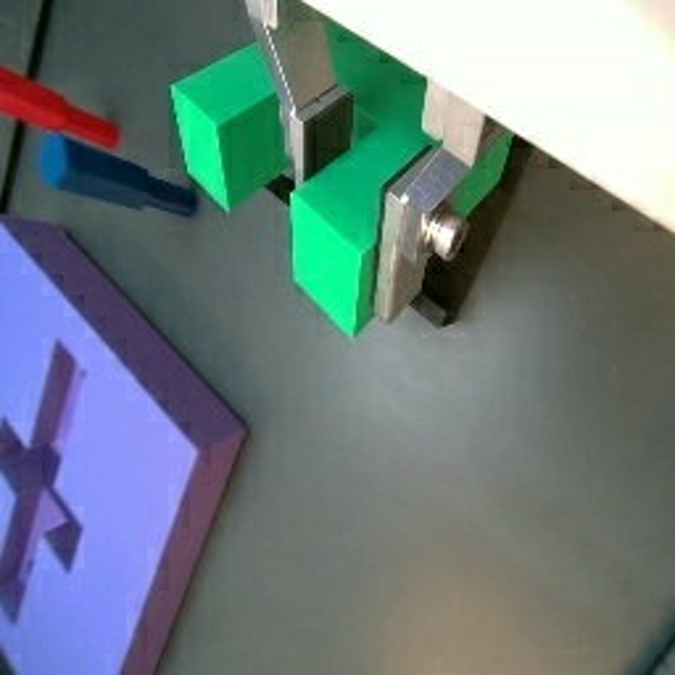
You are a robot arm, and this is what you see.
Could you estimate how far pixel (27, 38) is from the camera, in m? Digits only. 0.352
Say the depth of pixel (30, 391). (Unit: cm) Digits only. 30.2
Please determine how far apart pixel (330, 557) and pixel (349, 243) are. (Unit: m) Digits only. 0.189
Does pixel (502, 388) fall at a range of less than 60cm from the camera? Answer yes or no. Yes.
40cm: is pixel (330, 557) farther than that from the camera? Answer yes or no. No.
